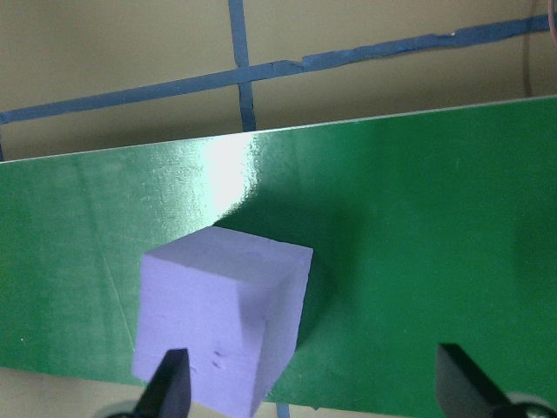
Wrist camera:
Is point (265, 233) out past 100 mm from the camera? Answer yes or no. yes
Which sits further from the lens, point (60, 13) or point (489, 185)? point (60, 13)
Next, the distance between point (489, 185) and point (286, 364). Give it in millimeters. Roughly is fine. 127 mm
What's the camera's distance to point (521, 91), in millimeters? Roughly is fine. 221 mm
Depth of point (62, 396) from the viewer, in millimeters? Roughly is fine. 390 mm
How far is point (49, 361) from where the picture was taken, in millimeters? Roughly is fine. 278 mm
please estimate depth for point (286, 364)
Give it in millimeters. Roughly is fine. 202 mm
